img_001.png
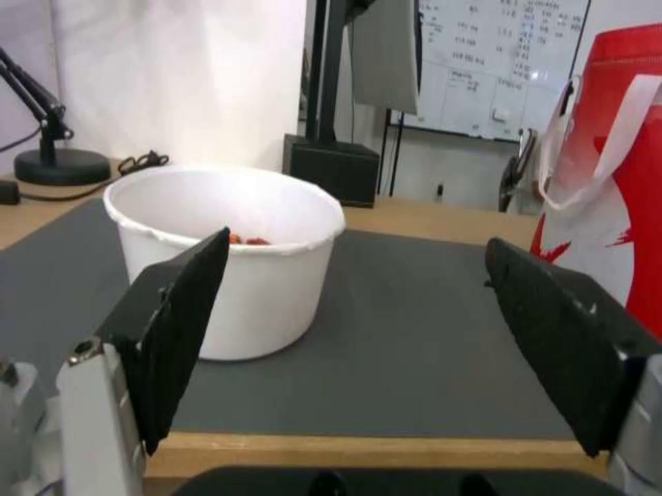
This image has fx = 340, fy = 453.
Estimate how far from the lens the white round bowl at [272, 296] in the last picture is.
11.2 inches
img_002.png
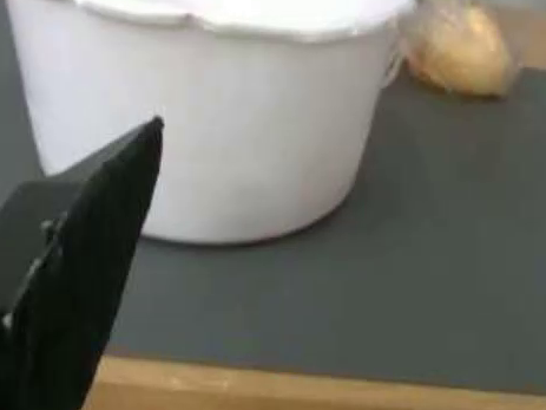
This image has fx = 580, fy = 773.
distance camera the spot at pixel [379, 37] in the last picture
10.6 inches
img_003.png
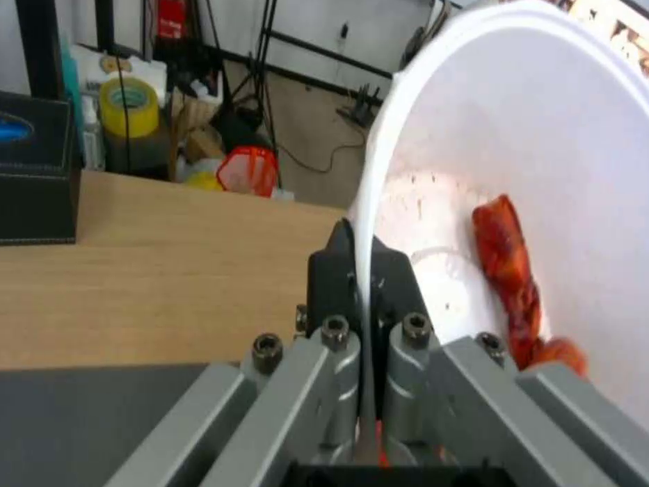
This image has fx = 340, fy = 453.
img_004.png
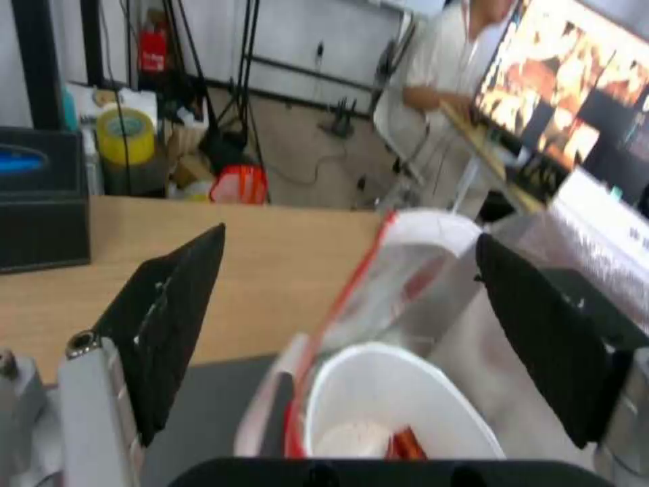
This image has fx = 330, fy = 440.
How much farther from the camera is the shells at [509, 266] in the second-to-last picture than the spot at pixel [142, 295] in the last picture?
4.4 inches
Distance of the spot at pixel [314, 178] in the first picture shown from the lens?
28.6 inches
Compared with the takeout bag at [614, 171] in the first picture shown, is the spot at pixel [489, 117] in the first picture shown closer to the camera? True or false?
false
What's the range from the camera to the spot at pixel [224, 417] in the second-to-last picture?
3.0 inches
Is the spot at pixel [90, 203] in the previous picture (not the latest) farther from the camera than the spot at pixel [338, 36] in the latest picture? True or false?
false
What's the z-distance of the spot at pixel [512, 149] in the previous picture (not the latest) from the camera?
7.9 inches
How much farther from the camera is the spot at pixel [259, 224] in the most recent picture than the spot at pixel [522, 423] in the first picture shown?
13.6 inches
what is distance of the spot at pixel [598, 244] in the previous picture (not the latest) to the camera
7.9 inches
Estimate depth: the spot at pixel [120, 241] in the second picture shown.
4.4 inches
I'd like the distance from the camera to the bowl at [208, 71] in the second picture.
9.5 inches
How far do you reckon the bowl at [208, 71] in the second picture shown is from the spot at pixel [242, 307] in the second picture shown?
3.2 inches
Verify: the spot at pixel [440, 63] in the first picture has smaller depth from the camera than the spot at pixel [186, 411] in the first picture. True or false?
false
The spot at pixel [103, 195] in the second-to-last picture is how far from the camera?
20.4 inches
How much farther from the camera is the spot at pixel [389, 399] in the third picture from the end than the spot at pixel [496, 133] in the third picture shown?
1.6 inches
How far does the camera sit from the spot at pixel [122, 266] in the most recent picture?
19.1 inches
